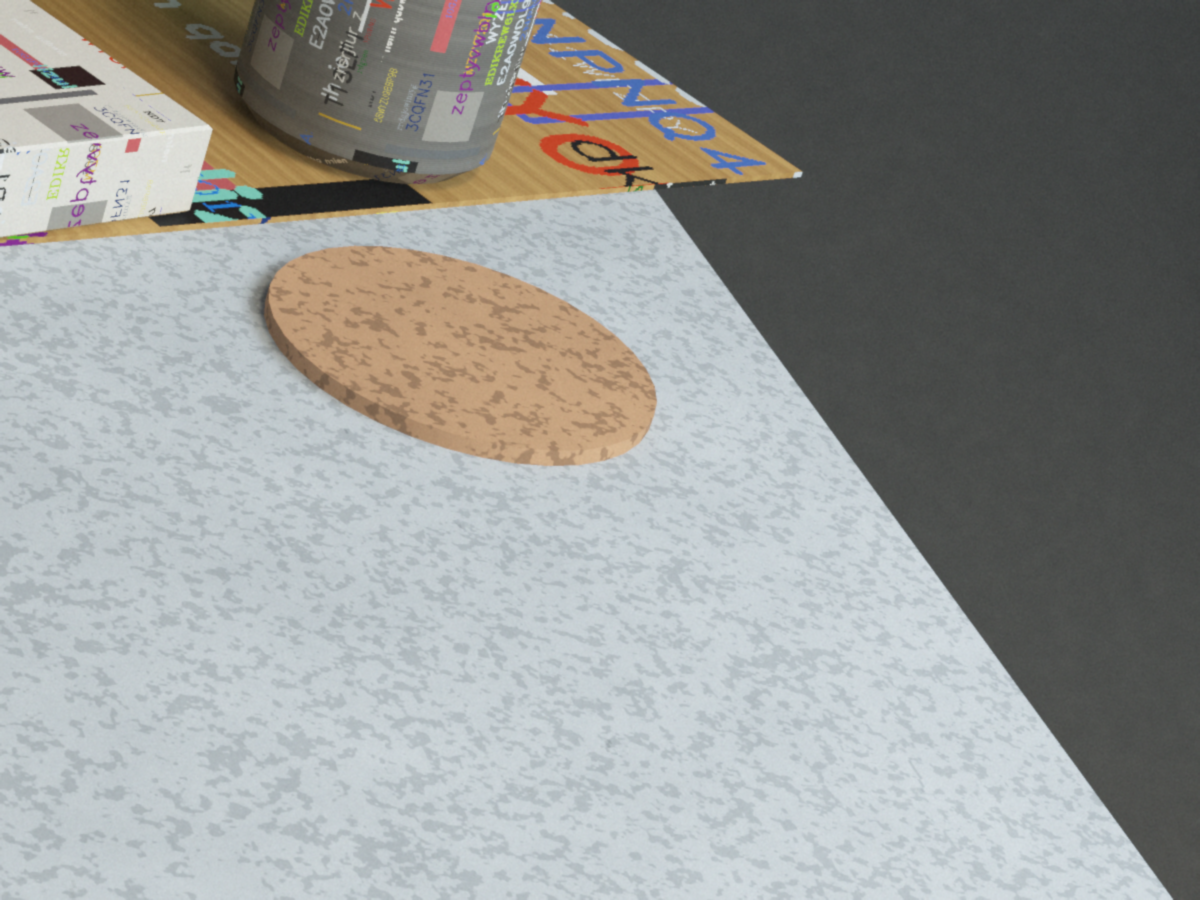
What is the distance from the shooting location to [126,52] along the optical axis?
849 millimetres

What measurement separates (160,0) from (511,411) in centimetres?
22.1

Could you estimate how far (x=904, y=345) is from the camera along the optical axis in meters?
3.325

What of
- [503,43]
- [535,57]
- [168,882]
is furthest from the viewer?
[535,57]

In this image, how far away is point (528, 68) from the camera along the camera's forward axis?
3.061 feet

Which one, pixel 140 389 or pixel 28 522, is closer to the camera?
pixel 28 522

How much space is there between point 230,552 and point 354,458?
0.058 metres

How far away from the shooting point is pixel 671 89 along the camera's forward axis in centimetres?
95.6

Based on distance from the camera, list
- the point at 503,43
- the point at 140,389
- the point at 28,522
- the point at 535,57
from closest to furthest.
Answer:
the point at 28,522 → the point at 140,389 → the point at 503,43 → the point at 535,57

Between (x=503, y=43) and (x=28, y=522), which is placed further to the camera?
(x=503, y=43)

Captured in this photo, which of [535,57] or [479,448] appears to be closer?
[479,448]

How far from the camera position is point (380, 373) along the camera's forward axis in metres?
0.725

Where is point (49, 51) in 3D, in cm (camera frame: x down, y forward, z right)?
(-9.5, 77.2, -13.1)

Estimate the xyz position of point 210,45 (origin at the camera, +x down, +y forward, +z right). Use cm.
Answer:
(-10.9, 87.1, -10.5)

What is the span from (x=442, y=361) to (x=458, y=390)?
0.043 feet

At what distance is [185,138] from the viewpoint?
0.758m

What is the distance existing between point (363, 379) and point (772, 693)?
12.3 centimetres

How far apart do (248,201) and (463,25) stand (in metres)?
0.070

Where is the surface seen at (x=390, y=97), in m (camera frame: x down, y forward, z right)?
(-0.088, 0.810, -0.052)

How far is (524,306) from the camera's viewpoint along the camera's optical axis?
2.563 ft

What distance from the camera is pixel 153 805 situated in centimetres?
56.0

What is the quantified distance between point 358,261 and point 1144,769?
2.008m

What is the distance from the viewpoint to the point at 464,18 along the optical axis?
804 millimetres
